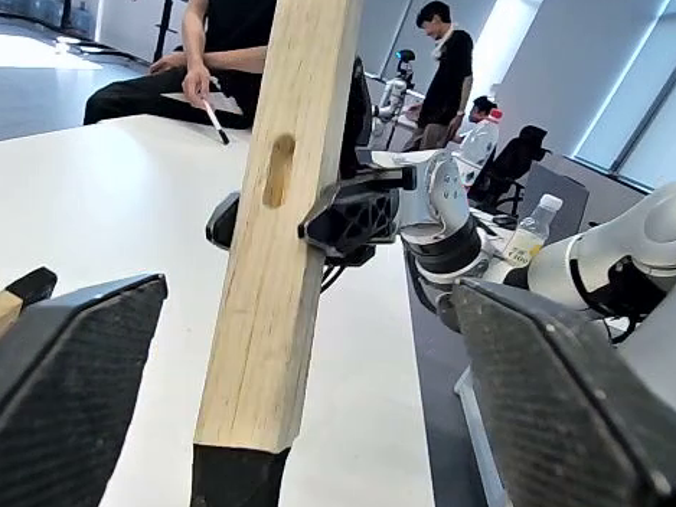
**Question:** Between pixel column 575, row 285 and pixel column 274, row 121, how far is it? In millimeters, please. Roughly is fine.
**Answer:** Approximately 284 millimetres.

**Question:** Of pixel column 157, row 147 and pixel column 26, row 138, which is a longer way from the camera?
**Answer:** Pixel column 157, row 147.

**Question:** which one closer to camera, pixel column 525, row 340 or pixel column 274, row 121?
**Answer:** Pixel column 525, row 340.

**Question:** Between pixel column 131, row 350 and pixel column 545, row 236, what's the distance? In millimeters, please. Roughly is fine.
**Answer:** Approximately 949 millimetres.

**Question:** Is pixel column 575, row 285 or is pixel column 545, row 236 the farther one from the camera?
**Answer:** Pixel column 545, row 236.

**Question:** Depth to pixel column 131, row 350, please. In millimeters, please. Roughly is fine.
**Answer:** Approximately 83 millimetres.

